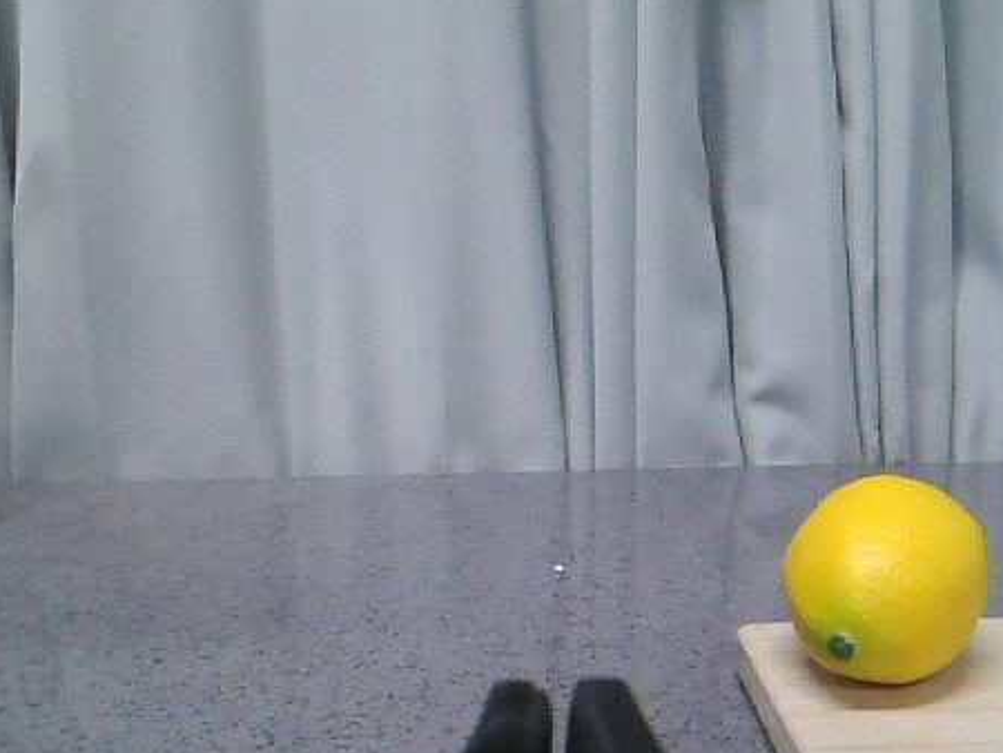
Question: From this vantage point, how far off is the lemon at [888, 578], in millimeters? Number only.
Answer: 350

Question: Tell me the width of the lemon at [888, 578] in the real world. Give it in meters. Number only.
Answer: 0.067

